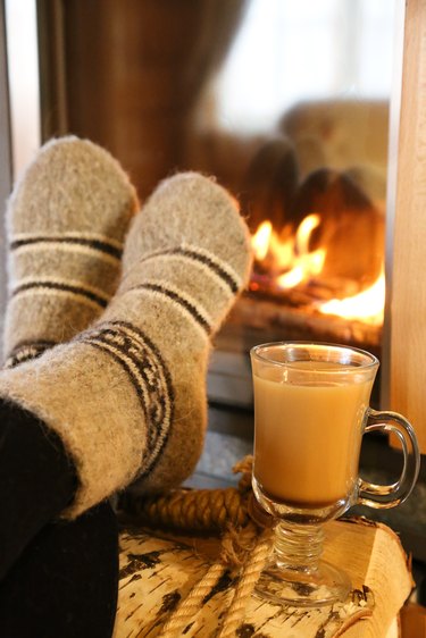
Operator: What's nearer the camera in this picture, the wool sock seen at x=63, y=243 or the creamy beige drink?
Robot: the creamy beige drink
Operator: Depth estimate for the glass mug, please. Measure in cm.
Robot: 60 centimetres
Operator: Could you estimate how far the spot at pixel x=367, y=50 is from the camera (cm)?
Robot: 80 centimetres
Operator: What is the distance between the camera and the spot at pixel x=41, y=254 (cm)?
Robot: 83 centimetres
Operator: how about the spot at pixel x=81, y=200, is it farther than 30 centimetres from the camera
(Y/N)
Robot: Y
